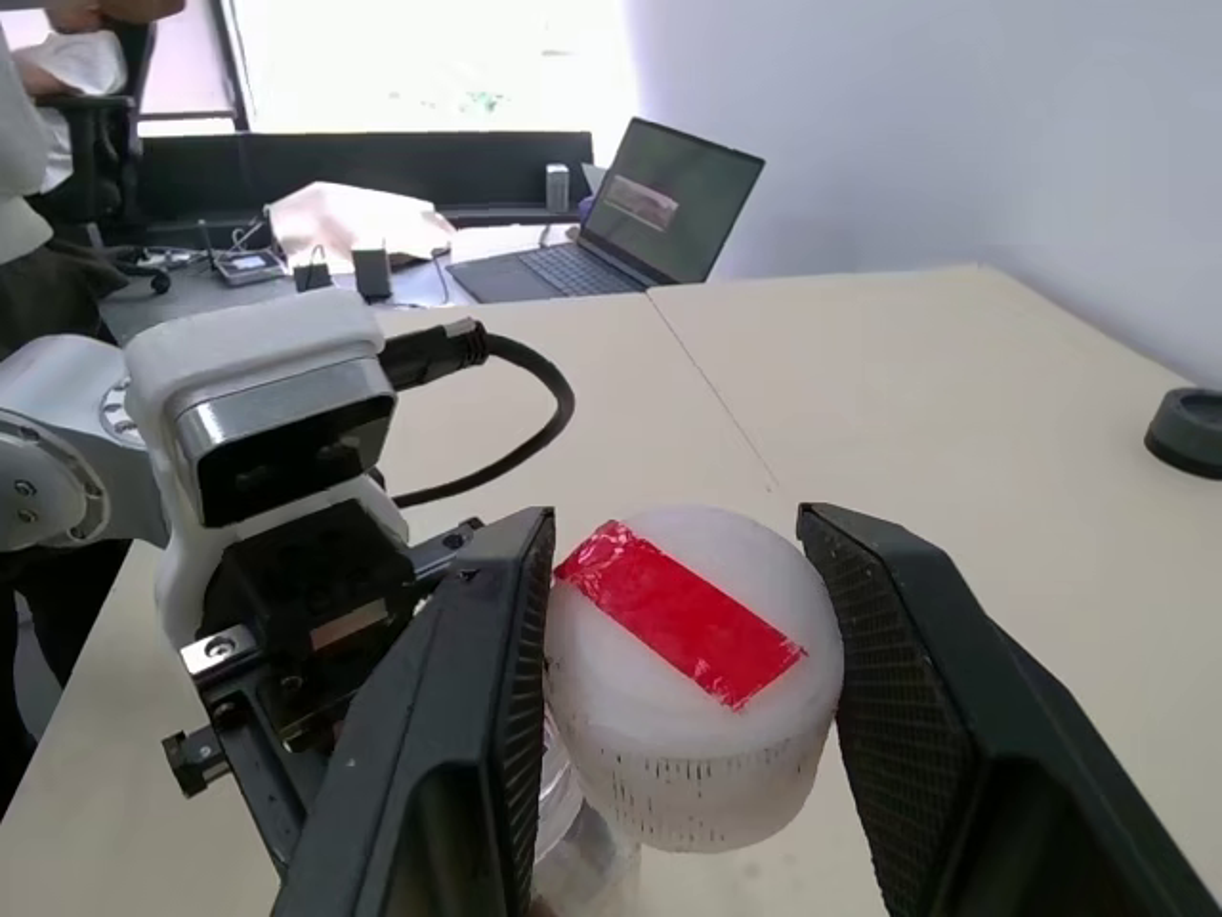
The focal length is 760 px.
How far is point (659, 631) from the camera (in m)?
0.084
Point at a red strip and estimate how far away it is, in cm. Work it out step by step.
Position in the image: (673, 610)
Opposite edges: (653, 648), (704, 581)
Size in pixels = √((704 - 653)² + (648 - 581)²) = 84 px
True size ≈ 1.0 cm
Distance from the camera = focal length × true size / size in pixels = 760 × 1.0 / 84 = 9.0 cm
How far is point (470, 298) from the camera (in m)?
1.052
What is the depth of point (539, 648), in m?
0.082
